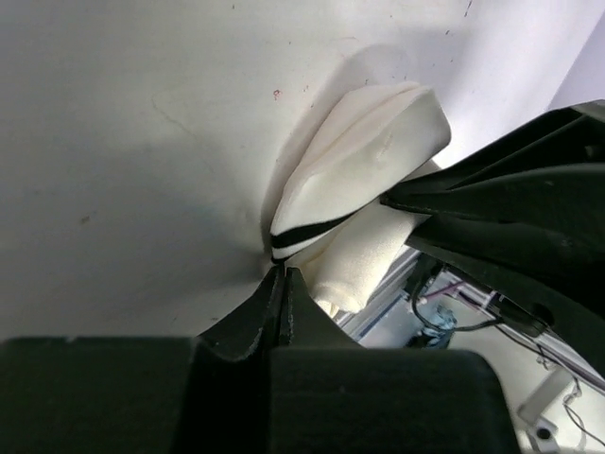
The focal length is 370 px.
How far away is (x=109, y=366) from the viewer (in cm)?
3.2

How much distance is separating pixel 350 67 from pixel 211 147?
0.182 feet

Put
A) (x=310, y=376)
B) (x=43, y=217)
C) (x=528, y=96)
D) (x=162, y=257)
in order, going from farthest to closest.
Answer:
(x=528, y=96) > (x=162, y=257) > (x=43, y=217) > (x=310, y=376)

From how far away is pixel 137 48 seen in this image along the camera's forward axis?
0.215 ft

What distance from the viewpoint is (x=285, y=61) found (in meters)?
0.095

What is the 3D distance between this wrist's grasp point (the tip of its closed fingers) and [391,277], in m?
0.192

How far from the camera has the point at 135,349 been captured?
0.033 meters

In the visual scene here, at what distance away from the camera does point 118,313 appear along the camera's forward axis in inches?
3.80

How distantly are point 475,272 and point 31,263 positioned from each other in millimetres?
133

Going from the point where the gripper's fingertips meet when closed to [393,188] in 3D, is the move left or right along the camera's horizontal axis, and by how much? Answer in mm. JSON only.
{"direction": "right", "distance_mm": 45}

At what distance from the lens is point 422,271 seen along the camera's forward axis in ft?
1.211

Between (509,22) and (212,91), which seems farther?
(509,22)

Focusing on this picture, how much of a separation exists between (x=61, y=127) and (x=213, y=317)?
0.087m

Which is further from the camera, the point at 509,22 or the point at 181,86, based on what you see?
the point at 509,22

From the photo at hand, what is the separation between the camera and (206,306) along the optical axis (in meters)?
0.127

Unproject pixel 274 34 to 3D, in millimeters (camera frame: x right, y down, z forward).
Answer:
(-6, -46, 87)

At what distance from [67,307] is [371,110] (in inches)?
3.94

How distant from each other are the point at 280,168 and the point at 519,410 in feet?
2.335

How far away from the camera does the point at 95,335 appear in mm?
94

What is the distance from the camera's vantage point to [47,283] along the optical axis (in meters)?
0.076

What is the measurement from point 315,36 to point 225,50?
0.030m

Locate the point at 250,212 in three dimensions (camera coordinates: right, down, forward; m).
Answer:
(-0.016, -0.005, 0.117)

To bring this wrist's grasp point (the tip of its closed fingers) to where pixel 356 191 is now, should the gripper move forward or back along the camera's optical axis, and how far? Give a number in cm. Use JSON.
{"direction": "back", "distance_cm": 2.1}

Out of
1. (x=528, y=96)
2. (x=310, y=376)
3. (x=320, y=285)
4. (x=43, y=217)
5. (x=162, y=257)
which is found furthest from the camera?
(x=528, y=96)

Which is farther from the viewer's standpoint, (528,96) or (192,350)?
(528,96)

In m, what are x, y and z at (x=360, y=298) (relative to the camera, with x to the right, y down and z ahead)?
(0.023, 0.026, 0.141)

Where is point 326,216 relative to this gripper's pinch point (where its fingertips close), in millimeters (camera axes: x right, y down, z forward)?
(15, -22, -21)
